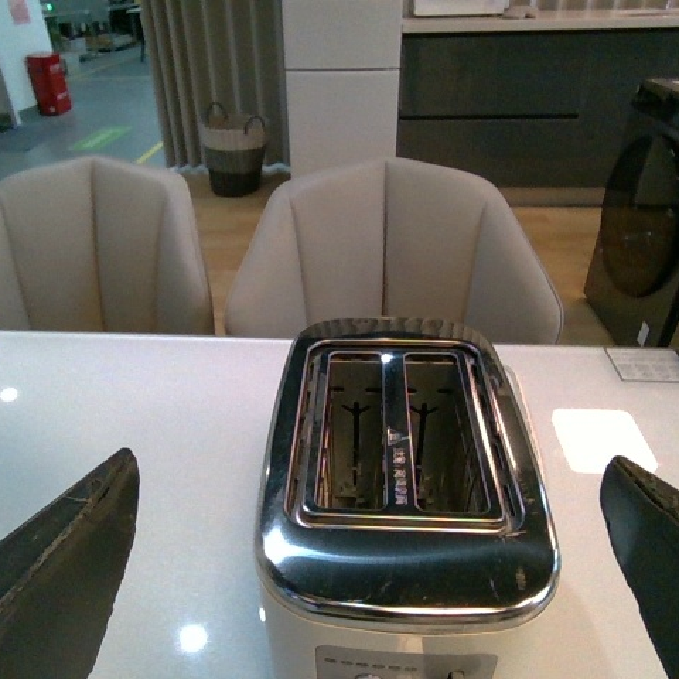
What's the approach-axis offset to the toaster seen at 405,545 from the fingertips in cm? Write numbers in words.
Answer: Eleven centimetres
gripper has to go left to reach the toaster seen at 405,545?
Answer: No
